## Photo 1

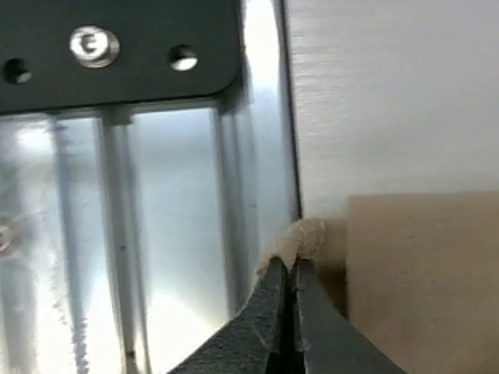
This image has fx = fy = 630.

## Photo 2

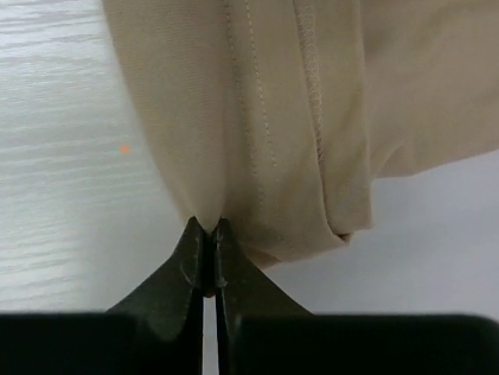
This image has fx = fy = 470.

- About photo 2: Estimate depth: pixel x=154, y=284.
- 0.096 meters
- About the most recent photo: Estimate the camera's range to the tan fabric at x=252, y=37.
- 0.162 meters
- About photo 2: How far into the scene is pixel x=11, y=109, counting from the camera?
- 0.150 meters
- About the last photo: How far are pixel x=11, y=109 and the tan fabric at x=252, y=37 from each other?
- 0.087 meters
